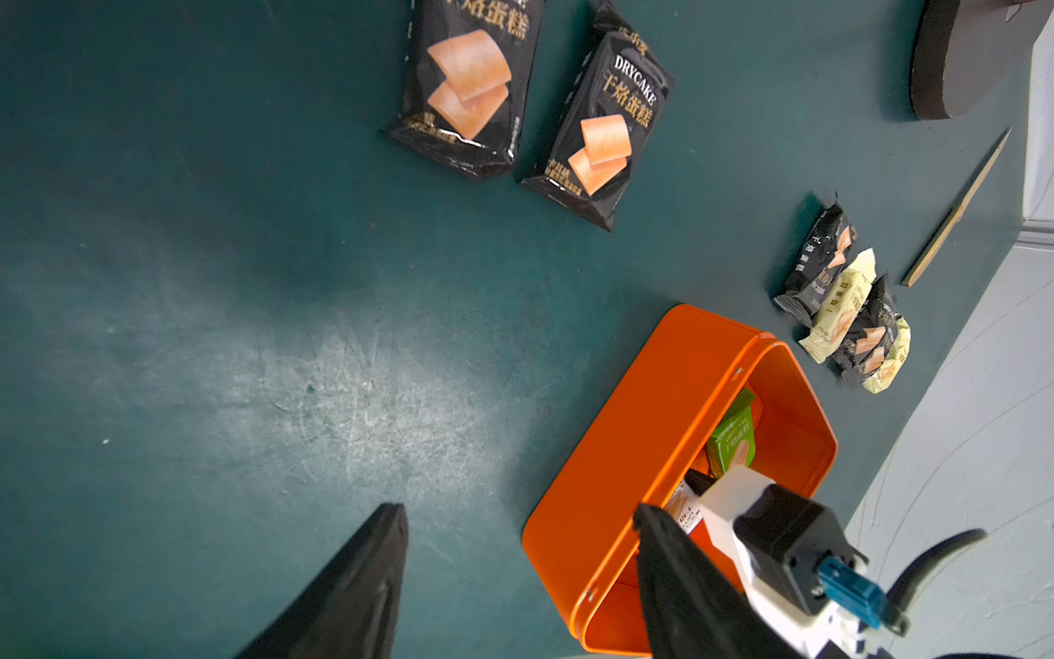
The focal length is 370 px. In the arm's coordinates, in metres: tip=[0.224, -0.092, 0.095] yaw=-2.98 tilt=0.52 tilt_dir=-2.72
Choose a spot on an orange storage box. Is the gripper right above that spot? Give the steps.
Orange storage box: pixel (704, 355)
Spot straight below the gripper: (431, 382)
Gap right in the image ≈ 0.136 m
Gap up in the image ≈ -0.003 m
Image right, in the arm's axes = (cos(yaw), sin(yaw)) = (cos(-2.98), sin(-2.98)) = (-0.987, -0.161)
Image up, in the arm's axes = (-sin(yaw), cos(yaw)) = (0.161, -0.987)
Move = gap right × image right + gap up × image up = 0.136 × (-0.987, -0.161) + (-0.003) × (0.161, -0.987) = (-0.135, -0.019) m
Goal = tip + move = (0.224, -0.092) + (-0.135, -0.019) = (0.089, -0.111) m
Distance to move = √((-0.135)² + (-0.019)²) = 0.136 m
Lined up (within 0.02 m)? 0.136 ≥ 0.02, so no
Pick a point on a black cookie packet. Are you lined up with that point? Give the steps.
Black cookie packet: pixel (616, 101)
Spot straight below the gripper: (431, 382)
Gap right in the image ≈ 0.080 m
Gap up in the image ≈ 0.107 m
Image right, in the arm's axes = (cos(yaw), sin(yaw)) = (cos(-2.98), sin(-2.98)) = (-0.987, -0.161)
Image up, in the arm's axes = (-sin(yaw), cos(yaw)) = (0.161, -0.987)
Move = gap right × image right + gap up × image up = 0.080 × (-0.987, -0.161) + 0.107 × (0.161, -0.987) = (-0.062, -0.118) m
Goal = tip + move = (0.224, -0.092) + (-0.062, -0.118) = (0.162, -0.210) m
Distance to move = √((-0.062)² + (-0.118)²) = 0.133 m
Lined up (within 0.02 m)? 0.133 ≥ 0.02, so no
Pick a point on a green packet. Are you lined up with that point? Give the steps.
Green packet: pixel (730, 447)
Spot straight below the gripper: (431, 382)
Gap right in the image ≈ 0.211 m
Gap up in the image ≈ -0.096 m
Image right, in the arm's axes = (cos(yaw), sin(yaw)) = (cos(-2.98), sin(-2.98)) = (-0.987, -0.161)
Image up, in the arm's axes = (-sin(yaw), cos(yaw)) = (0.161, -0.987)
Move = gap right × image right + gap up × image up = 0.211 × (-0.987, -0.161) + (-0.096) × (0.161, -0.987) = (-0.224, 0.061) m
Goal = tip + move = (0.224, -0.092) + (-0.224, 0.061) = (0.000, -0.031) m
Distance to move = √((-0.224)² + 0.061²) = 0.232 m
Lined up (within 0.02 m)? 0.232 ≥ 0.02, so no
